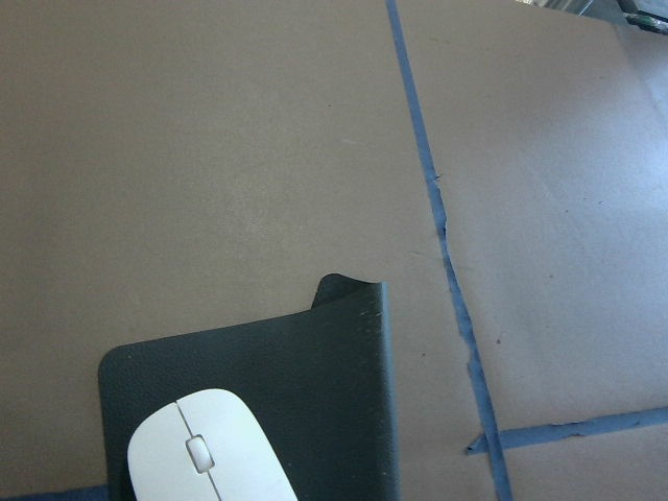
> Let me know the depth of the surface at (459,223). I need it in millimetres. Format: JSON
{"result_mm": 343}
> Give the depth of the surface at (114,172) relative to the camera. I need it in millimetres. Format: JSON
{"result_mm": 278}
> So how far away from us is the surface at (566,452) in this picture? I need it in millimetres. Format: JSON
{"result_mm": 290}
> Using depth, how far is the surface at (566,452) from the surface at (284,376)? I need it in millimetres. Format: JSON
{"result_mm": 179}
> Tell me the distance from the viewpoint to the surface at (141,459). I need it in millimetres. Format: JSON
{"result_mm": 200}
